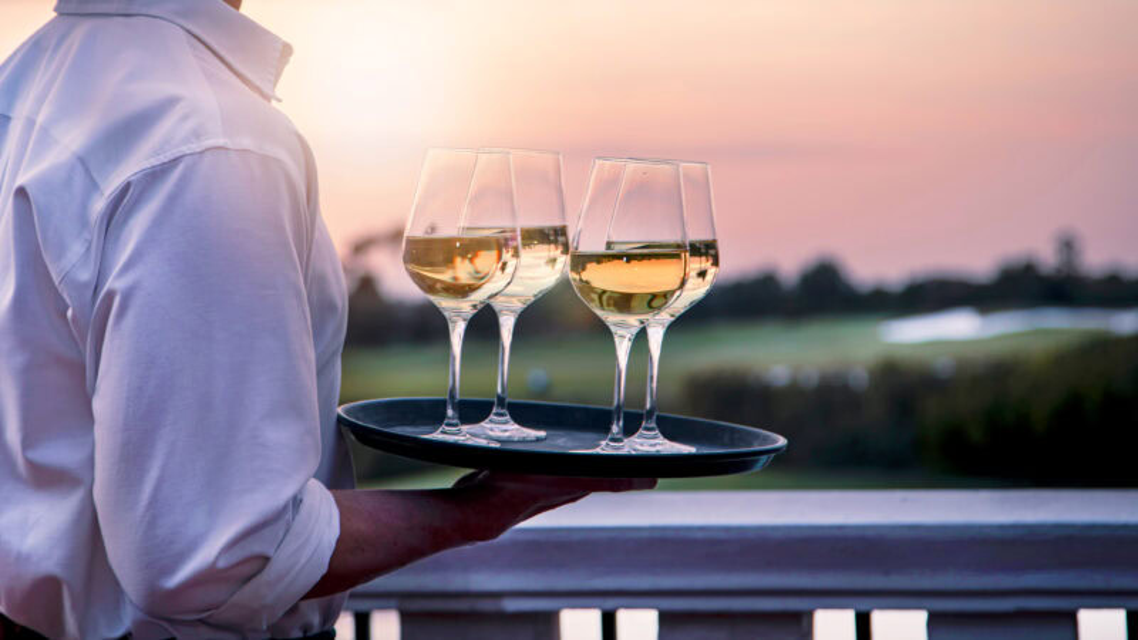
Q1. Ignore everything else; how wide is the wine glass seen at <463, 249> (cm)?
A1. 9.5 centimeters.

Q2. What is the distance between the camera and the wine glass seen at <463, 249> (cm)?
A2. 145.4 centimeters.

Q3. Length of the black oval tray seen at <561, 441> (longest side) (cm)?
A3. 36.8 centimeters.

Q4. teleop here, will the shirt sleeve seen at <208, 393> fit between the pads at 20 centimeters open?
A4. Yes.

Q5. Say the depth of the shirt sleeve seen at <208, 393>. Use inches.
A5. 47.8 inches.

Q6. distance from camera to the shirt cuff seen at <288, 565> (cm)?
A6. 128.1 centimeters.

